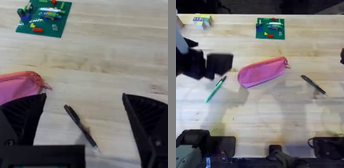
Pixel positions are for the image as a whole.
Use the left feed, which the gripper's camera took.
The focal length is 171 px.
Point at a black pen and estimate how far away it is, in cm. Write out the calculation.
Pixel: (81, 126)
Opposite edges: (65, 104), (97, 148)
Apparent span = √((97 − 65)² + (148 − 104)²) = 54 px
Actual span ≈ 13.3 cm
Depth = focal length × actual span ÷ apparent span = 171 × 13.3 ÷ 54 = 42.1 cm
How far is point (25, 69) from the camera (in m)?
0.514
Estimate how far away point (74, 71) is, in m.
0.500
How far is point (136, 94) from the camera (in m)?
0.459
